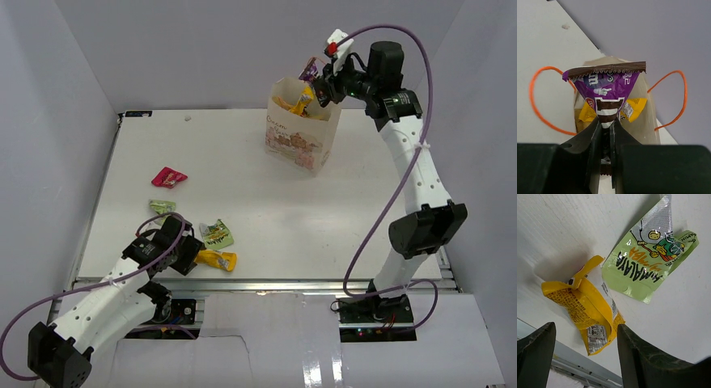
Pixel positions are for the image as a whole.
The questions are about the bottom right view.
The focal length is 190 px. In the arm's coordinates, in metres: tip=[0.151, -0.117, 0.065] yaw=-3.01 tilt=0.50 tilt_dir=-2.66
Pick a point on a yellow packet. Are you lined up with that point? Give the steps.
Yellow packet: pixel (580, 306)
Spot straight below the gripper: (576, 309)
Error right in the image ≈ 0.003 m
Error up in the image ≈ 0.004 m
Image right, in the arm's axes = (cos(yaw), sin(yaw)) = (cos(-3.01), sin(-3.01)) = (-0.991, -0.131)
Image up, in the arm's axes = (-sin(yaw), cos(yaw)) = (0.131, -0.991)
Move = error right * image right + error up * image up = 0.003 * (-0.991, -0.131) + 0.004 * (0.131, -0.991) = (-0.002, -0.004) m
New position = tip + move = (0.151, -0.117) + (-0.002, -0.004) = (0.149, -0.121) m
Length of the move = sqrt((-0.002)^2 + (-0.004)^2) = 0.004 m
Lined up (within 0.02 m)? 0.004 < 0.02, so yes
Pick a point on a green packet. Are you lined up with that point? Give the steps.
Green packet: pixel (647, 265)
Spot straight below the gripper: (576, 309)
Error right in the image ≈ 0.092 m
Error up in the image ≈ 0.007 m
Image right, in the arm's axes = (cos(yaw), sin(yaw)) = (cos(-3.01), sin(-3.01)) = (-0.991, -0.131)
Image up, in the arm's axes = (-sin(yaw), cos(yaw)) = (0.131, -0.991)
Move = error right * image right + error up * image up = 0.092 * (-0.991, -0.131) + 0.007 * (0.131, -0.991) = (-0.090, -0.019) m
New position = tip + move = (0.151, -0.117) + (-0.090, -0.019) = (0.061, -0.136) m
Length of the move = sqrt((-0.090)^2 + (-0.019)^2) = 0.092 m
Lined up (within 0.02 m)? 0.092 >= 0.02, so no
